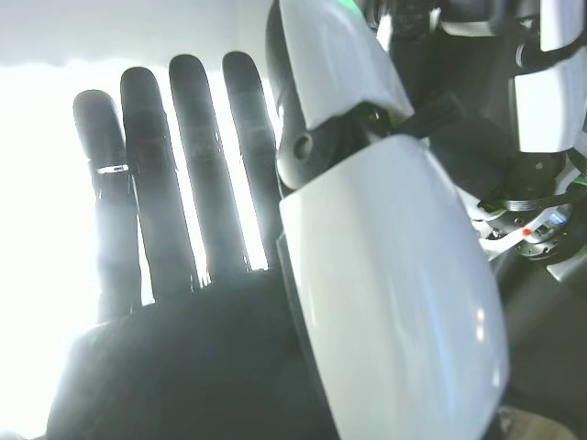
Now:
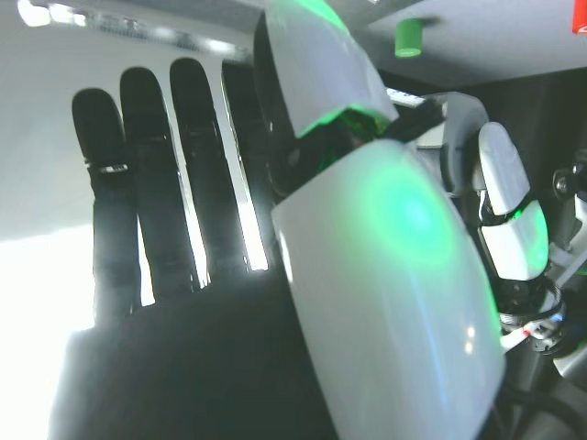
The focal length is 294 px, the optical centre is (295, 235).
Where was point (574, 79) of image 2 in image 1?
out of view
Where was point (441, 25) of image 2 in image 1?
out of view
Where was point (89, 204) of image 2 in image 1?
[33, 51]
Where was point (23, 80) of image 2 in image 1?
out of view
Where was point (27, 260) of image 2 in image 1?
out of view
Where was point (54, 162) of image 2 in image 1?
out of view
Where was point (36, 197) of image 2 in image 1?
out of view
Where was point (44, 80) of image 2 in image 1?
out of view
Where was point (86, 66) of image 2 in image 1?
out of view
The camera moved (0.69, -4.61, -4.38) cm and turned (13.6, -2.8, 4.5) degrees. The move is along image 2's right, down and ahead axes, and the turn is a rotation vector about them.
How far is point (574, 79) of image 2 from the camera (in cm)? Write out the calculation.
In image 1: out of view, so can't triangulate
Depth by eye ≈ 51.9 cm
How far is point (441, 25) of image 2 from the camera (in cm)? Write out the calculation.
In image 1: out of view, so can't triangulate
Depth by eye ≈ 35.8 cm
